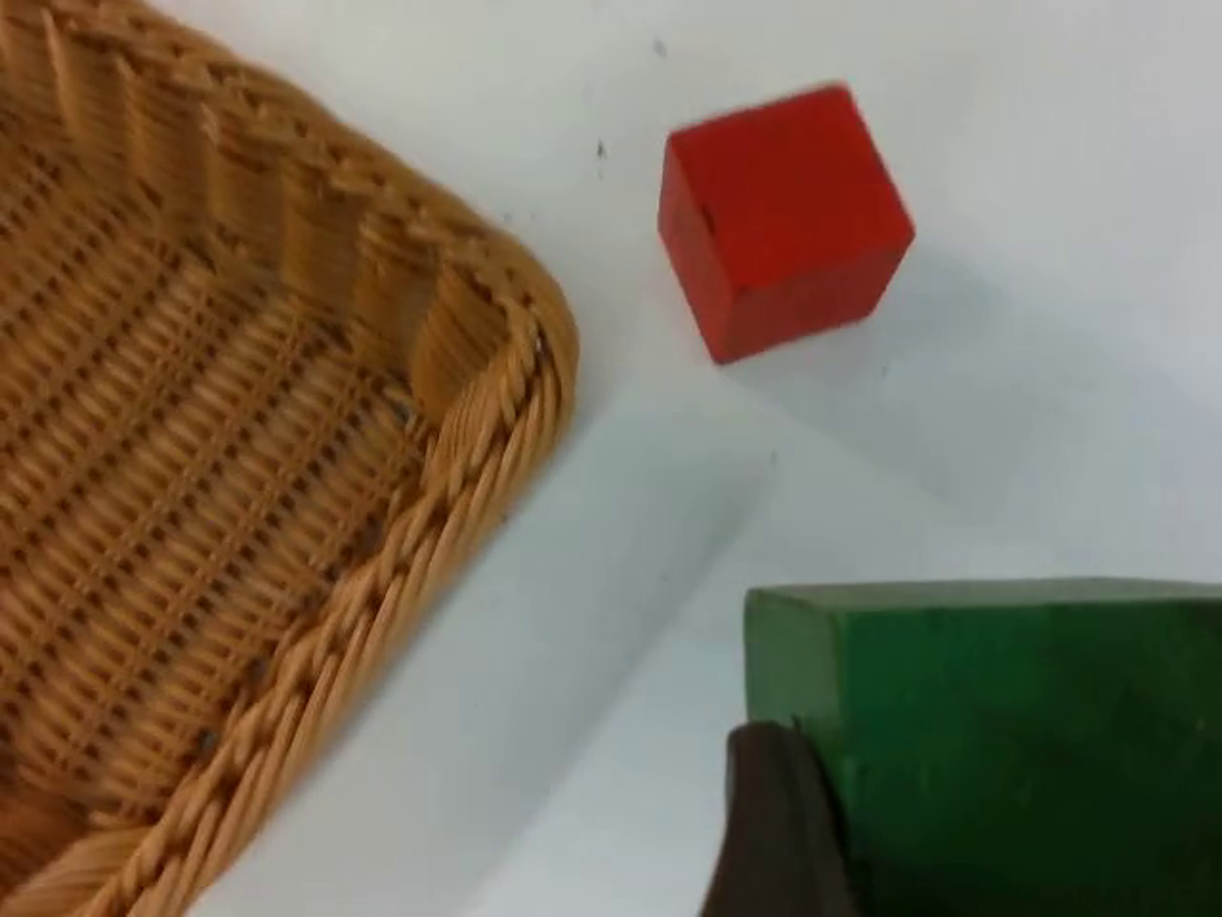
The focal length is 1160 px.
<question>A robot reported the green cube seen at x=1016, y=736 as the less distant object compared with the red cube seen at x=783, y=220. Was that report accurate?</question>
<answer>yes</answer>
<question>Sorting objects by depth in ascending order, with depth measured from the camera, which comes first, the red cube seen at x=783, y=220 or the green cube seen at x=1016, y=736?</question>
<answer>the green cube</answer>
